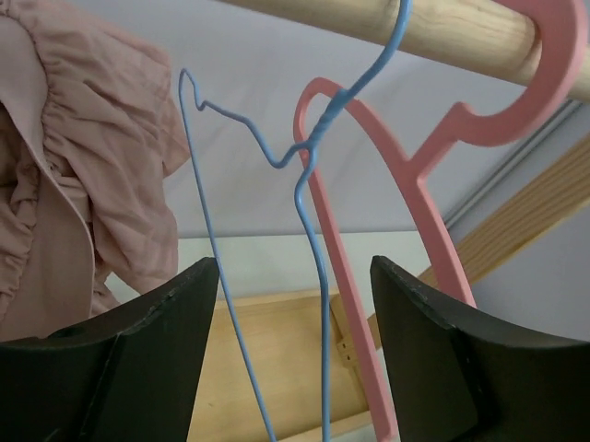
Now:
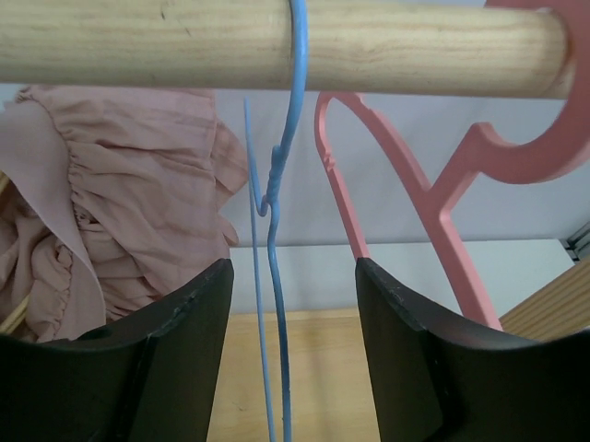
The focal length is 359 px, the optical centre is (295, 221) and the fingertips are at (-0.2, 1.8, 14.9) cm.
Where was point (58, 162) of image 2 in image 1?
[40, 98]
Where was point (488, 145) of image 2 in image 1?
[467, 117]
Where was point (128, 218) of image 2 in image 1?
[106, 175]
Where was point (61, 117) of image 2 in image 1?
[47, 44]
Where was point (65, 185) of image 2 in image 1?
[40, 127]
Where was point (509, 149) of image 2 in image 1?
[484, 119]
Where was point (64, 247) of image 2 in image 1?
[26, 202]
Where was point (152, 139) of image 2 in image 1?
[127, 94]
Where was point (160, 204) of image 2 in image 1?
[139, 165]
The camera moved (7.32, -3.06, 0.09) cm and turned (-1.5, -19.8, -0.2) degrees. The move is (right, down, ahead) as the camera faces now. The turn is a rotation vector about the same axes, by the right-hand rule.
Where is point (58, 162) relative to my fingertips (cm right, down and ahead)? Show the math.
Same point in image 1: (40, 98)
Lens distortion: small
Without the rotation = (40, 98) rotated by (1.5, 19.8, 0.2) degrees = (194, 107)
Shift in x = 194 - 58 = 136 px
Pixels from centre = 194 - 295 = -101 px
Depth = (focal length * move right - pixels from centre * move ahead) / shift = (359 * 7.32 - (-101) * 0.09) / 136 = (2627.88 - (-9.09)) / 136 = 2636.97 / 136 = 19.4 cm
Right of the camera = (x - centre x) * depth / focal length = (58 - 295) * 19.4 / 359 = -12.8 cm
Down from the camera = (y - centre y) * depth / focal length = (162 - 221) * 19.4 / 359 = -3.2 cm
Offset = (right, down, depth) - fingertips = (-12.8, -3.2, 19.4) - (-0.2, 1.8, 14.9) = (-12.6, -5.0, 4.5) cm
Would closing now pinch that exact spot? no
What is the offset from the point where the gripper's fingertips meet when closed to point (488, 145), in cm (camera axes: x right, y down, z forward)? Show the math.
Same point in image 1: (467, 117)
Lens distortion: small
Without the rotation = (467, 117) rotated by (1.5, 19.8, 0.2) degrees = (663, 76)
Shift in x = 663 - 488 = 175 px
Pixels from centre = 663 - 295 = 368 px
Depth = (focal length * move right - pixels from centre * move ahead) / shift = (359 * 7.32 - 368 * 0.09) / 175 = (2627.88 - 33.12) / 175 = 2594.76 / 175 = 14.8 cm
Right of the camera = (x - centre x) * depth / focal length = (488 - 295) * 14.8 / 359 = 8.0 cm
Down from the camera = (y - centre y) * depth / focal length = (145 - 221) * 14.8 / 359 = -3.1 cm
Offset = (right, down, depth) - fingertips = (8.0, -3.1, 14.8) - (-0.2, 1.8, 14.9) = (8.2, -4.9, -0.1) cm
Would closing now pinch that exact spot? no
